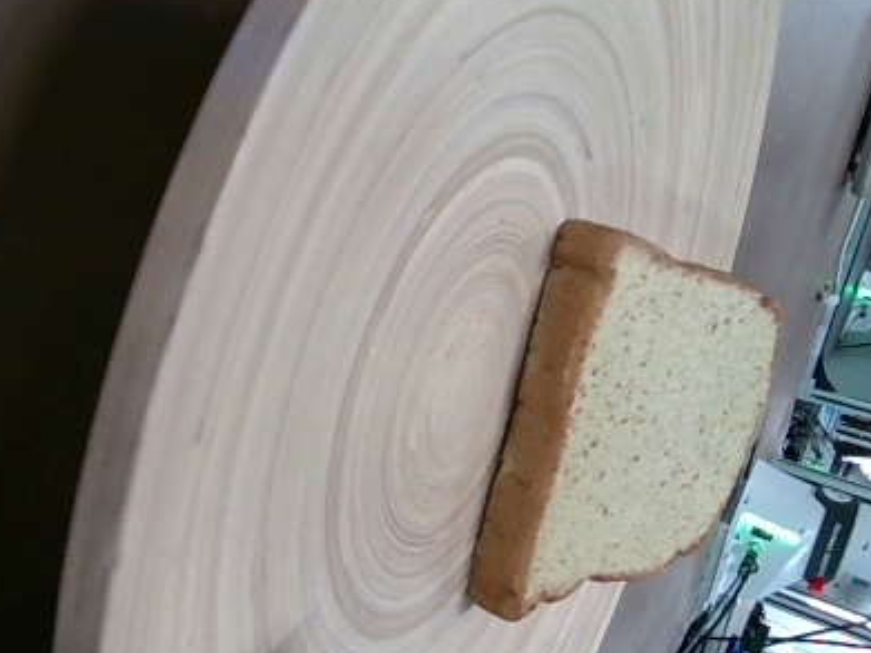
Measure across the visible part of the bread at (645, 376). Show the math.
Physical span ≈ 10.4 cm
Opposite edges: (592, 581), (676, 259)
Span in pixels = √((676 − 592)² + (581 − 259)²) = 333 px
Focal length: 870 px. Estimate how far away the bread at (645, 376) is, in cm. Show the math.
Depth = focal length × physical span ÷ span in pixels = 870 × 10.4 ÷ 333 = 27.2 cm
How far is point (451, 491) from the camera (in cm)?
23.4
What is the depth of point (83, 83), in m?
0.112
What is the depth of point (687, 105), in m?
0.257
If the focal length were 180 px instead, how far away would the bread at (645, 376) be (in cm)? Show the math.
Depth = focal length × physical span ÷ span in pixels = 180 × 10.4 ÷ 333 = 5.6 cm
